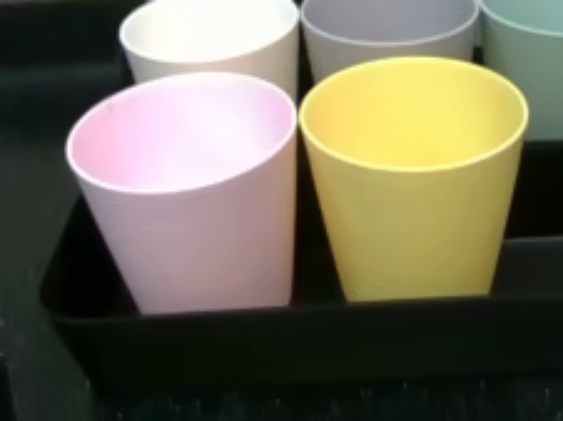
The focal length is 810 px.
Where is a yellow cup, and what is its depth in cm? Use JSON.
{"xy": [412, 120], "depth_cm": 31.8}
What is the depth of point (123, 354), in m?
0.284
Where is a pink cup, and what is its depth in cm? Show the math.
Location: (180, 145)
Opposite edges: (181, 75), (181, 310)
Size in the image = 310 - 75 = 235 px
True size: about 8.9 cm
Distance from the camera = focal length * true size / size in the image = 810 * 8.9 / 235 = 30.7 cm
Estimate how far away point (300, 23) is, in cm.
36.3
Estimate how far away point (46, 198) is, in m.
0.414
